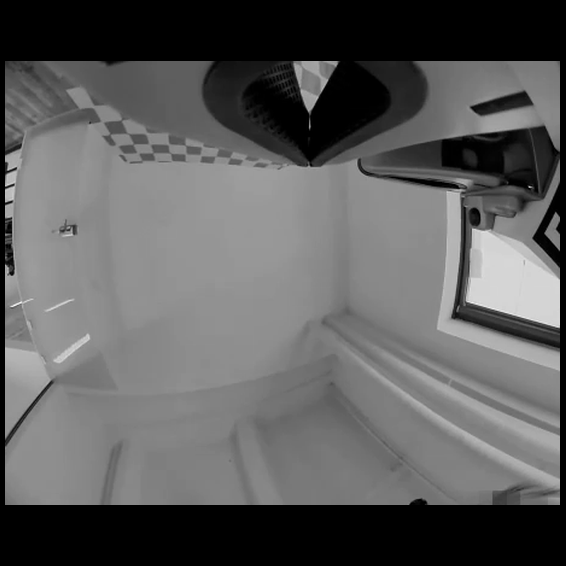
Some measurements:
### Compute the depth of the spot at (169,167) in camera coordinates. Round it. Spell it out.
One hundred seventeen centimetres.

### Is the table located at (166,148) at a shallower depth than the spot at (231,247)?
Yes.

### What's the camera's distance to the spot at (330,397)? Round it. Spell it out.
Two hundred thirty-nine centimetres.

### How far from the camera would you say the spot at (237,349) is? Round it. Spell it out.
One hundred sixty-nine centimetres.

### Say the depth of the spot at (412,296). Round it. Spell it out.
One hundred seventeen centimetres.

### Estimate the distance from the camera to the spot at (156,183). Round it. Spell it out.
One hundred seventeen centimetres.

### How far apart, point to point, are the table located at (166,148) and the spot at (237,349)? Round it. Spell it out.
One hundred sixty centimetres.

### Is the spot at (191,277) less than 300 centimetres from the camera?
Yes.

